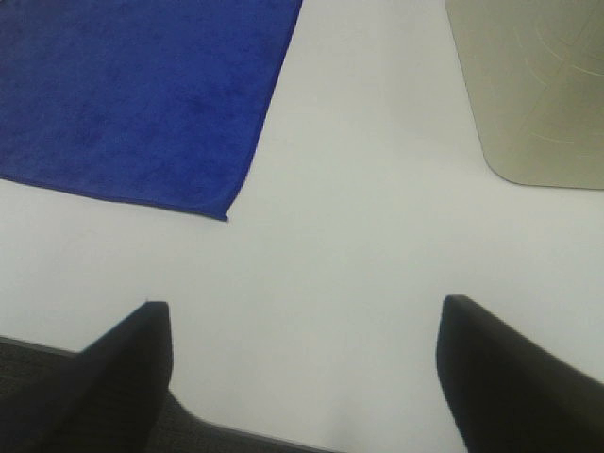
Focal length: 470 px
fingertips—the blue towel located at (135, 101) distance?
Options: 390.1cm | 37.5cm | 81.9cm | 178.8cm
37.5cm
